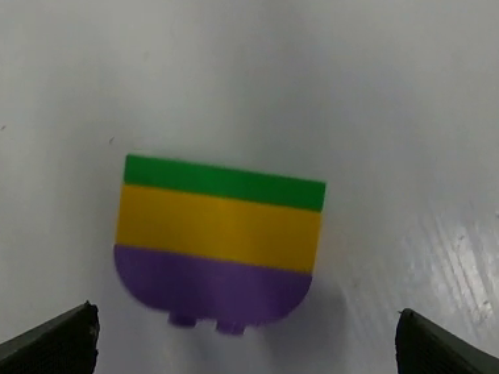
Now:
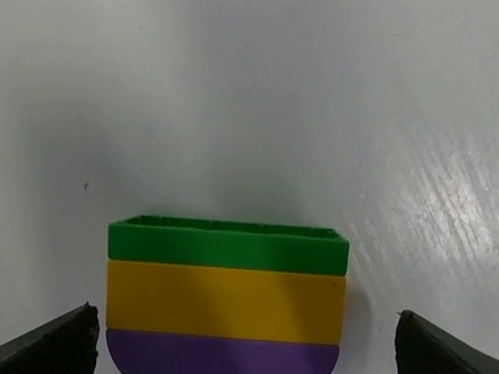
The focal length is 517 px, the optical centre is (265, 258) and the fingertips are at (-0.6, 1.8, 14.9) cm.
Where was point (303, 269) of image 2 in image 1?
[287, 203]
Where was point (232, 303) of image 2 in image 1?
[224, 228]
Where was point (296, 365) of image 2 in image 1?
[276, 288]
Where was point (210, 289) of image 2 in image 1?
[206, 215]
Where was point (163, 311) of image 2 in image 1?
[165, 231]
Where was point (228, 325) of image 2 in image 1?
[218, 248]
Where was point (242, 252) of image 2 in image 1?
[237, 185]
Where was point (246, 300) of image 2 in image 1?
[237, 227]
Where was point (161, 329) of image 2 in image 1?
[161, 247]
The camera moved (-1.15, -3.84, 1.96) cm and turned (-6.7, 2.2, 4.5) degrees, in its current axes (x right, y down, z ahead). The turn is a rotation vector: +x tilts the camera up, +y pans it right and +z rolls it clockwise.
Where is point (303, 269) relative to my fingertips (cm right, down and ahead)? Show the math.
Same point in image 1: (287, 203)
Lens distortion: small
Without the rotation = (287, 203) rotated by (6.7, -2.2, -4.5) degrees = (261, 140)
Parallax in y = 140 − 269 = -129 px
Pixels from centre = 140 − 258 = -118 px
Depth = (focal length × move down − pixels from centre × move ahead) / parallax = (517 × (-3.84) − (-118) × 1.96) / (-129) = (-1985.28 − (-231.28)) / (-129) = -1754 / (-129) = 13.6 cm
Right of the camera = (x − centre x) × depth / focal length = (303 − 265) × 13.6 / 517 = 1.0 cm
Down from the camera = (y − centre y) × depth / focal length = (269 − 258) × 13.6 / 517 = 0.3 cm
From the fingertips = (right, down, depth) − fingertips = (1.0, 0.3, 13.6) − (-0.6, 1.8, 14.9) = (1.6, -1.5, -1.3) cm
Between the fingers? no
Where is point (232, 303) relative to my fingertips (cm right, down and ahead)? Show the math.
Same point in image 1: (224, 228)
Lens distortion: small
Without the rotation = (224, 228) rotated by (6.7, -2.2, -4.5) degrees = (199, 171)
Parallax in y = 171 − 303 = -132 px
Pixels from centre = 171 − 258 = -87 px
Depth = (focal length × move down − pixels from centre × move ahead) / parallax = (517 × (-3.84) − (-87) × 1.96) / (-132) = (-1985.28 − (-170.52)) / (-132) = -1814.76 / (-132) = 13.7 cm
Right of the camera = (x − centre x) × depth / focal length = (232 − 265) × 13.7 / 517 = -0.9 cm
Down from the camera = (y − centre y) × depth / focal length = (303 − 258) × 13.7 / 517 = 1.2 cm
From the fingertips = (right, down, depth) − fingertips = (-0.9, 1.2, 13.7) − (-0.6, 1.8, 14.9) = (-0.3, -0.6, -1.2) cm
Between the fingers? maybe
